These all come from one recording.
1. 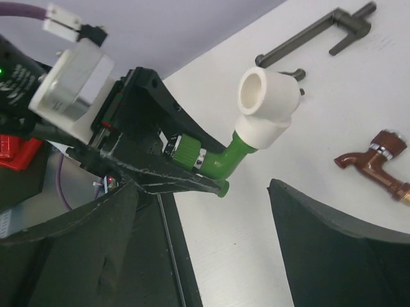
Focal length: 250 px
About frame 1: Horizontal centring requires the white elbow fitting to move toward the left.
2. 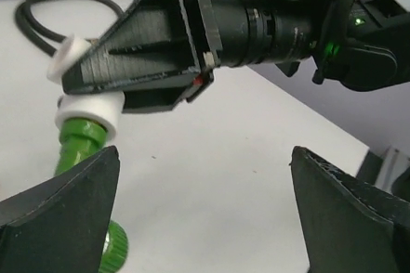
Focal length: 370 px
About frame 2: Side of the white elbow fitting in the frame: left.
